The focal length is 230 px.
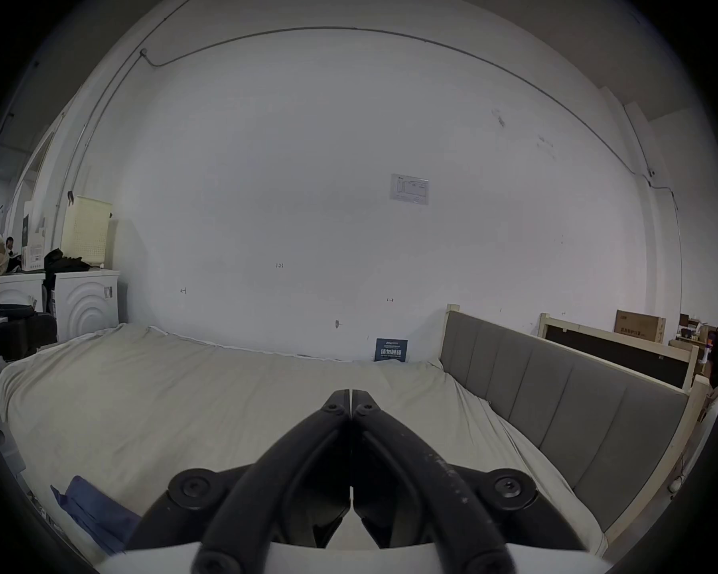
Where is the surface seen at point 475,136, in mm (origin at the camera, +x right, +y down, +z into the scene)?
(812, -1055, 1217)

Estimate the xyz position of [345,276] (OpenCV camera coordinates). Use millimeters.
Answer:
(-71, -54, 1203)

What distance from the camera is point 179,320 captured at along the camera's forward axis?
1138 millimetres

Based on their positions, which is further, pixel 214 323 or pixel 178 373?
pixel 214 323

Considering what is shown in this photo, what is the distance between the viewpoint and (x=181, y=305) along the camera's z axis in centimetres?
113.6

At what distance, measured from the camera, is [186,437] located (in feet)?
1.19

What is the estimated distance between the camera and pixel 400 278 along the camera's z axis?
122.4 centimetres

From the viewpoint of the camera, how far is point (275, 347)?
118.6 cm

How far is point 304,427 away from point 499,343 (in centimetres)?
80.2

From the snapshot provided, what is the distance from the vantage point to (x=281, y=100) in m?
1.11

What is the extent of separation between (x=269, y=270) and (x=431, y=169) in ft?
3.65

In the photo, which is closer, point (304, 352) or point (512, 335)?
point (512, 335)

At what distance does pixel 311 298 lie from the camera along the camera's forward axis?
47.02 inches

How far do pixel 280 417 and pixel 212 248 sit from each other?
3.439ft

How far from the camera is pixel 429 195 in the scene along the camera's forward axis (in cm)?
121.5

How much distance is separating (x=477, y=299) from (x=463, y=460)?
1028mm

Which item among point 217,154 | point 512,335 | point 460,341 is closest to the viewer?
point 512,335

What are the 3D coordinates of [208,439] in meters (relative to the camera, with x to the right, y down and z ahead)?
(-0.371, 0.375, 0.391)

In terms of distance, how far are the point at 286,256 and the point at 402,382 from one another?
0.86m

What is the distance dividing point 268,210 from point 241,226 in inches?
7.16

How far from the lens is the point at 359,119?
45.73 inches

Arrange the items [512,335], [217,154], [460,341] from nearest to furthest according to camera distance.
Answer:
[512,335]
[460,341]
[217,154]

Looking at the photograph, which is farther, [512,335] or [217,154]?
[217,154]
